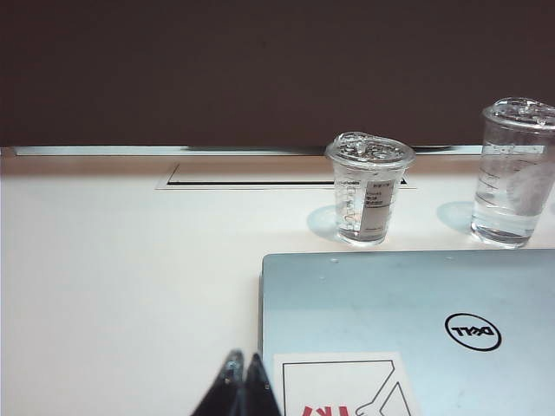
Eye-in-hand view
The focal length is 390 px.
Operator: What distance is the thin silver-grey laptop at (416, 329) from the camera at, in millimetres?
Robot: 306 millimetres
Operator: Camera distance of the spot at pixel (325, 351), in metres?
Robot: 0.285 metres
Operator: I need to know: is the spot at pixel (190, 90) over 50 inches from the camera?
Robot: no
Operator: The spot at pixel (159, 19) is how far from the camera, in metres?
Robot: 0.612 metres
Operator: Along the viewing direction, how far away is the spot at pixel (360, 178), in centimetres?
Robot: 40.6 centimetres
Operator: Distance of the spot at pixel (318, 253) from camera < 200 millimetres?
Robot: no
